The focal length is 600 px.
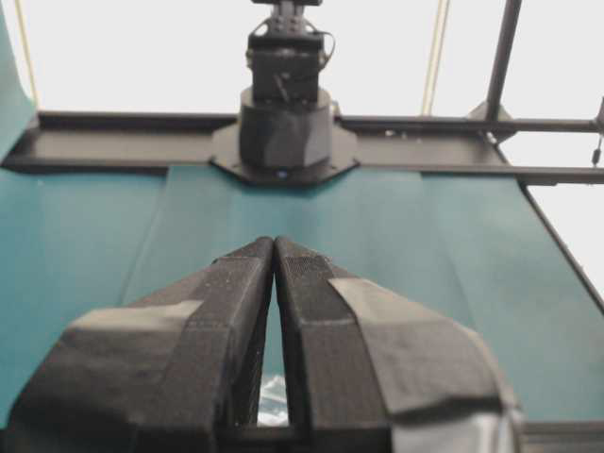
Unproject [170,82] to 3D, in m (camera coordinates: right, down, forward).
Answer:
(-0.223, -0.258, 1.107)

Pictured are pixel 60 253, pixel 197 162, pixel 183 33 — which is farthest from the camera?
pixel 183 33

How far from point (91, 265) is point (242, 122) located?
261 millimetres

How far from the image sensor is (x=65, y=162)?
0.766 metres

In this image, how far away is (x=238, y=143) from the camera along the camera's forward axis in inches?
31.67

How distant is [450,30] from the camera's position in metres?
1.043

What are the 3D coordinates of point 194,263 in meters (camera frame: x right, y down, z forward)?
(-0.095, 0.041, 0.594)

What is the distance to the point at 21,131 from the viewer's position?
0.849m

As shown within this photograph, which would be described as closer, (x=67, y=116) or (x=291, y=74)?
(x=291, y=74)

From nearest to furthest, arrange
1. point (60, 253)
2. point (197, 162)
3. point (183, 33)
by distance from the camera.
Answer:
1. point (60, 253)
2. point (197, 162)
3. point (183, 33)

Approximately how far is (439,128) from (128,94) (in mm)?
582

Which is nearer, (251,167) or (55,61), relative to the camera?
(251,167)

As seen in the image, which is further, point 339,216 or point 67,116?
point 67,116

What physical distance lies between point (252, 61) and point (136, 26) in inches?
18.52

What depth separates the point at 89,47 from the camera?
3.541 feet

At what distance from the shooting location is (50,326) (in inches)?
20.38

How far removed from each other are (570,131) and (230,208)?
530 mm

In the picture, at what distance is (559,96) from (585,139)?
258 mm

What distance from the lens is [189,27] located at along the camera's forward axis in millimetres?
1052

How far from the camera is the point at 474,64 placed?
1070 millimetres

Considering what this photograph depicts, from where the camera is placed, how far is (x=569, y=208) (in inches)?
27.44

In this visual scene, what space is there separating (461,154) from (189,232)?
1.309ft

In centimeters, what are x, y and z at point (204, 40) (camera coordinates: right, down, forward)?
(-15.4, -32.4, 106.3)
